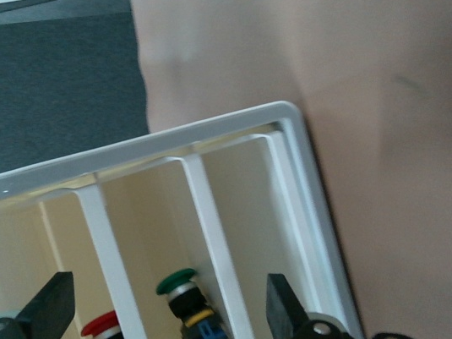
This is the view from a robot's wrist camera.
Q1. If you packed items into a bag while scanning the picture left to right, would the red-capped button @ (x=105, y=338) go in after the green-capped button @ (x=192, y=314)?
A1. No.

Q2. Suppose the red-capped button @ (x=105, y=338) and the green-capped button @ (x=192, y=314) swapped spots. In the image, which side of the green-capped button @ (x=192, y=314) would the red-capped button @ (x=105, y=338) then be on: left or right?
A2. Right.

